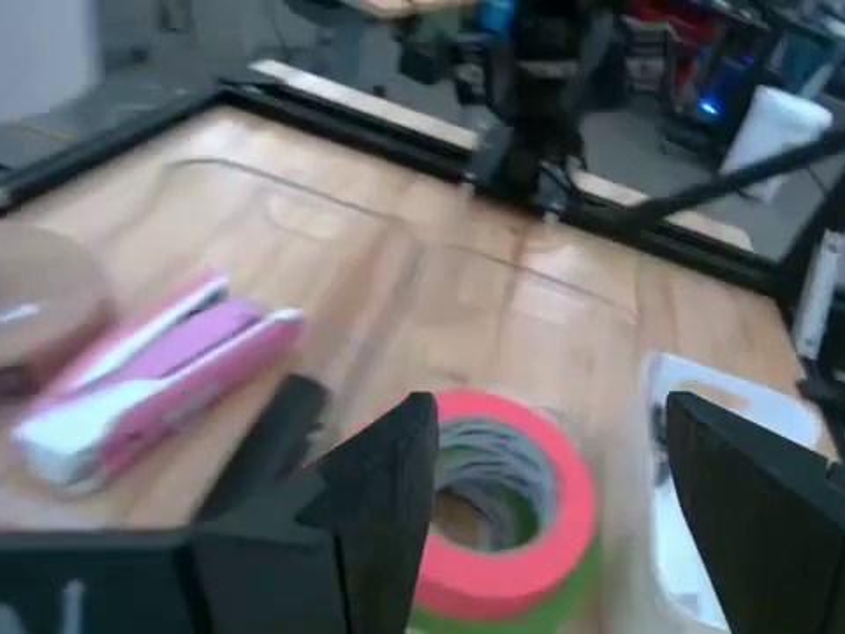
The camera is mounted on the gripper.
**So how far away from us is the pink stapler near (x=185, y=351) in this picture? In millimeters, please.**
362 mm

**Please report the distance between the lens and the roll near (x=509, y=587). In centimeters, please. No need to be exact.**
25 cm

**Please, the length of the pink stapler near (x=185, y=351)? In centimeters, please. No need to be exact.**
16 cm

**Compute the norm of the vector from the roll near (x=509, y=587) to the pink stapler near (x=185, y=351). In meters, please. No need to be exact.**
0.25 m

